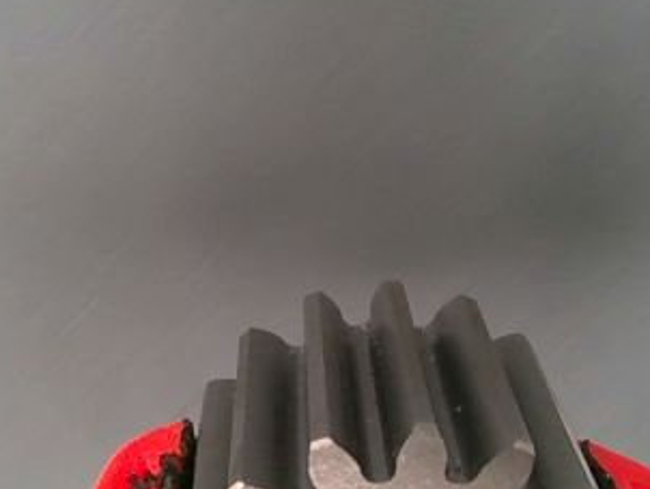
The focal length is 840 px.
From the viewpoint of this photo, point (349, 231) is 150mm away.
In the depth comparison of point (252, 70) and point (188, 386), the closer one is point (252, 70).
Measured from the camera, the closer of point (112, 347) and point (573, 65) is point (573, 65).
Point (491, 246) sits 154mm from the camera.
